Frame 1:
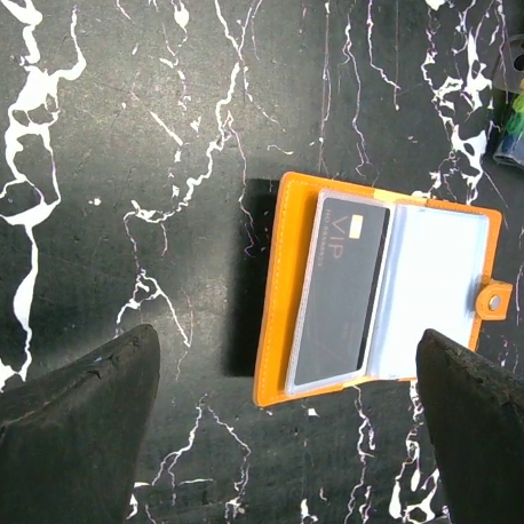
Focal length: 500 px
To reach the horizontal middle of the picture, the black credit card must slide left.
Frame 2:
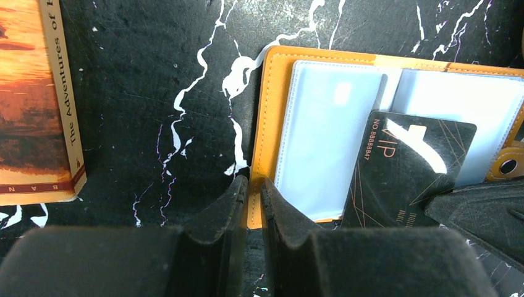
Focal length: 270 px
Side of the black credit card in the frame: right.
